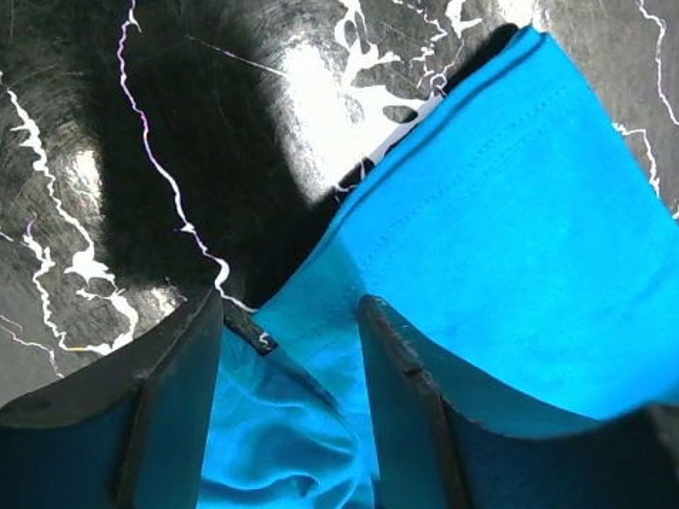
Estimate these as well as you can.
**So how far away from us is the point at <349, 354> in this picture? Tell me briefly.**
Maybe 17.1 cm.

**Is the point at <258, 239> less than 23 cm from the camera?**
yep

**How far away does the point at <312, 373> sit from the point where this was shot? Tell me briefly.**
It's about 17.0 cm away.

**Please estimate how far the point at <49, 273> lies from the point at <533, 114>. Tell me briefly.**
approx 13.9 cm

**The point at <533, 114> nearer to the lens than the point at <91, 368>?**
nope

**How far does the camera sit from the point at <49, 273>? Tell me briefly.**
14.3 cm from the camera.

**How far away from the viewer does the point at <555, 61> sit? Tell me briefly.**
15.1 cm, roughly.

